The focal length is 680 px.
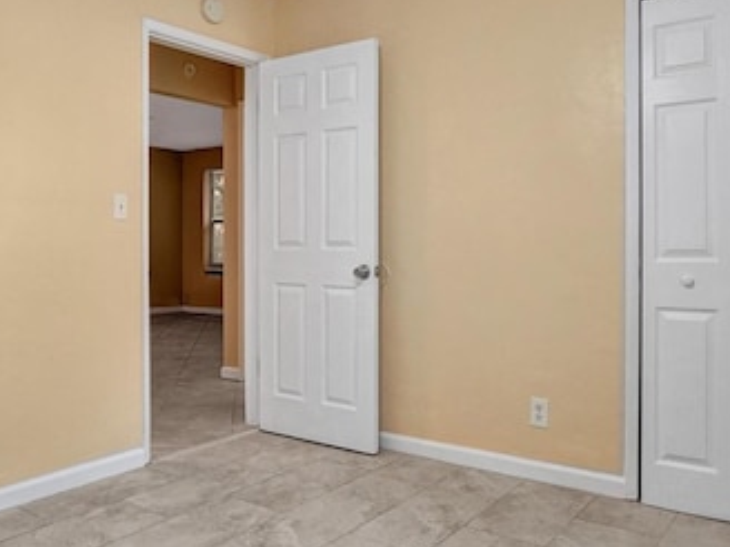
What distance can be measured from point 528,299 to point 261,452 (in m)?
1.58

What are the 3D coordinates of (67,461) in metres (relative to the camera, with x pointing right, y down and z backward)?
(-1.32, 0.83, -3.00)

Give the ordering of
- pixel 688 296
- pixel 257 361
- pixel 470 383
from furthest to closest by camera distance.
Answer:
pixel 257 361 → pixel 470 383 → pixel 688 296

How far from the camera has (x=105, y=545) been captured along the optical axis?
2.44 meters

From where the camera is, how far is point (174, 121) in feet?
27.3

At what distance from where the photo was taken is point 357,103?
3.51 m

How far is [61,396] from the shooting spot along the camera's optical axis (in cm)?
297

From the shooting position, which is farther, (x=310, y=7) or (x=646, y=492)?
(x=310, y=7)

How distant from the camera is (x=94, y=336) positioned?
3113 mm

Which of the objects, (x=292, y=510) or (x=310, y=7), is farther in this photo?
(x=310, y=7)

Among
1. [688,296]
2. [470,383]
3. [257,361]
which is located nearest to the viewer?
[688,296]

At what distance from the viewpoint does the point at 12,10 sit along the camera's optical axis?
108 inches

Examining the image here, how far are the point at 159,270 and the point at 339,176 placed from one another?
7615mm

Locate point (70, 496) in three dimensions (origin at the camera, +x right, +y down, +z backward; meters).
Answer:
(-1.27, 0.96, -2.91)

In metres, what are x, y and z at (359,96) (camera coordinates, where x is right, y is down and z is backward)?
(-0.03, -0.92, -3.51)

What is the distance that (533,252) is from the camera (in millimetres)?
3141

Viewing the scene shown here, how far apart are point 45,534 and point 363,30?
281 cm

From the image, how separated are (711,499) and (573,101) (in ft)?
5.65

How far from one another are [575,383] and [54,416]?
2.29m

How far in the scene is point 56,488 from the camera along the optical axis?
2.94 metres

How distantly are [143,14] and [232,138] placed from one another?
6.39 feet

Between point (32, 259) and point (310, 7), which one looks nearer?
point (32, 259)

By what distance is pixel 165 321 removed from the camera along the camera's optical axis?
9638 mm
